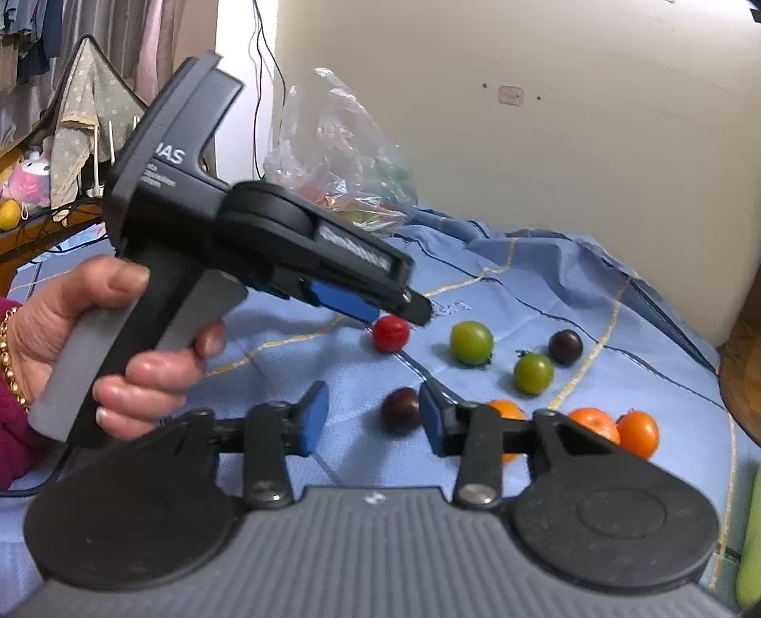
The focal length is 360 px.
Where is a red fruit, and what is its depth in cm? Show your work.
Pixel: (389, 331)
Edges: (372, 333), (409, 333)
Apparent size = 409 - 372 = 37 px
True size ≈ 2.5 cm
Distance = focal length * true size / apparent size = 360 * 2.5 / 37 = 24.3 cm
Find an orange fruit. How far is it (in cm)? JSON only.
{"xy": [603, 421], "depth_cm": 14.9}
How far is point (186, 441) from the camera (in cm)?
7.1
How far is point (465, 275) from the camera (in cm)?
38.7
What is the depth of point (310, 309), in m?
0.292
